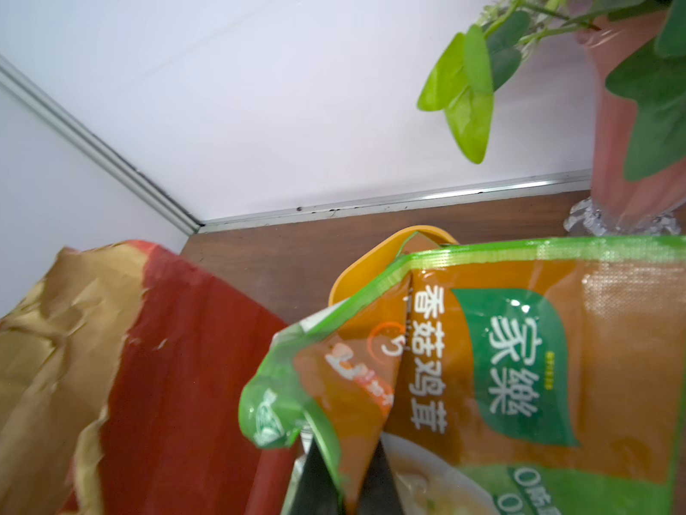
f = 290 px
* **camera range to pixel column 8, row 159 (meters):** 0.464
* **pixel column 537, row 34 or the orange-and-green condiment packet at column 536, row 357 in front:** orange-and-green condiment packet at column 536, row 357
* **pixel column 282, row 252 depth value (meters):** 0.532
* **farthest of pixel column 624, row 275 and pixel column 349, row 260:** pixel column 349, row 260
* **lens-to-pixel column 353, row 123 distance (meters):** 0.406
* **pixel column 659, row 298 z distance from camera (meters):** 0.093
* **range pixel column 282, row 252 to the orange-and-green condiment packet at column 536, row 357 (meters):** 0.467
